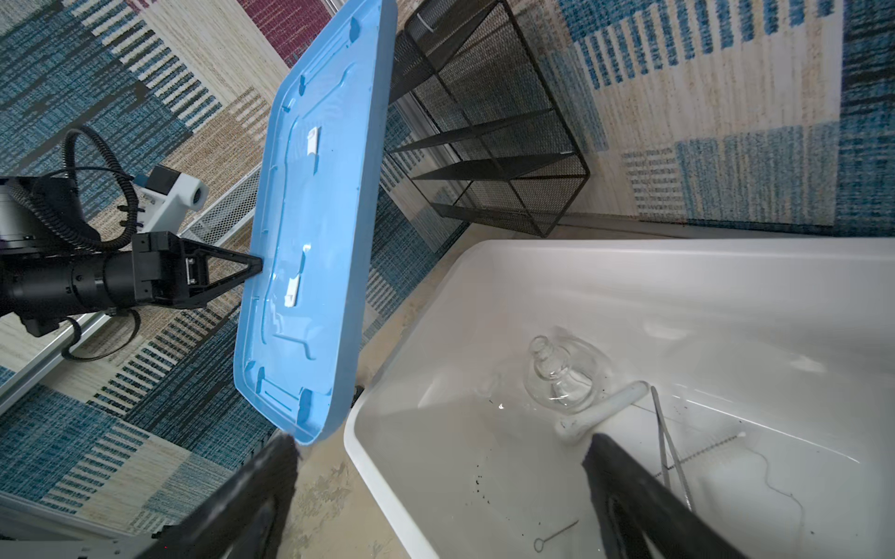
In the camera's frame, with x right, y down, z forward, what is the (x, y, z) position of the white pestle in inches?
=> [5.3, 5.7, 12.7]
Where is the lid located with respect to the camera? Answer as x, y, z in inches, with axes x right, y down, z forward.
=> [-4.6, -3.0, 11.8]
